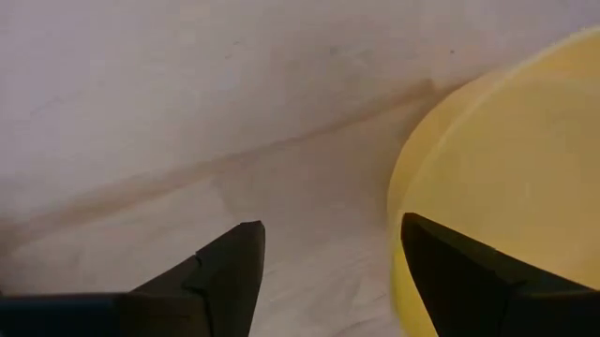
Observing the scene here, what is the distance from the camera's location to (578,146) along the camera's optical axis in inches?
4.70

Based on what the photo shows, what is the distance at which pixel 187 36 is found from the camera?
0.11 m

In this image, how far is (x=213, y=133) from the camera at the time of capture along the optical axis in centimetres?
12.1

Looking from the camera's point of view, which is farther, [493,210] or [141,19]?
[493,210]

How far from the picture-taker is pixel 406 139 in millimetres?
122

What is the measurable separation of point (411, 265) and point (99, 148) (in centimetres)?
12.7

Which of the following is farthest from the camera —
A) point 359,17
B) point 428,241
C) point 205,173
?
point 205,173

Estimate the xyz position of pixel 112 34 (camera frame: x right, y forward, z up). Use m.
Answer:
(-0.069, 0.109, 0.050)

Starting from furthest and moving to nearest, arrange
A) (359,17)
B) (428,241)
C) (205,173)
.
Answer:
(205,173) → (359,17) → (428,241)

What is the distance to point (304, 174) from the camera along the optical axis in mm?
127

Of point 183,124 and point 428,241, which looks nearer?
point 428,241

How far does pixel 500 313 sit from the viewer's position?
0.06 m

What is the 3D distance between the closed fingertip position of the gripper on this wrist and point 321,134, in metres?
0.04

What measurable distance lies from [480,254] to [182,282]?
6.8 centimetres

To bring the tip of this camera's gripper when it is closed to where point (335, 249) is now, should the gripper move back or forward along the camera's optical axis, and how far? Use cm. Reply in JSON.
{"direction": "forward", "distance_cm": 3.0}

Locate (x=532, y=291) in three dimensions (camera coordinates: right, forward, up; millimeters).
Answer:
(42, 55, -22)

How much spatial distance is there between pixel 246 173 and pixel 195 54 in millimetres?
49

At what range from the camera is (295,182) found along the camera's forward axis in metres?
0.13

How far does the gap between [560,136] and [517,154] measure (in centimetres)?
1.7

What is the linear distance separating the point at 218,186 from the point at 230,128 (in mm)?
26

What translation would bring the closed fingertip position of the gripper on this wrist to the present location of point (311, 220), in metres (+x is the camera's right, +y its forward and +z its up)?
(-0.006, 0.025, -0.003)

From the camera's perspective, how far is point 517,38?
0.11 m

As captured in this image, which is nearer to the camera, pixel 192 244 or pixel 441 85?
pixel 441 85

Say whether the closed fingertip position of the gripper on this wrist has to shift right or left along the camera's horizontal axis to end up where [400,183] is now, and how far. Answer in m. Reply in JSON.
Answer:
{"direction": "right", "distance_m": 0.030}

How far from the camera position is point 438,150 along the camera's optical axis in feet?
0.39

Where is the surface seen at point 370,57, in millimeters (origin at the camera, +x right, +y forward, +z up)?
(25, 112, 42)
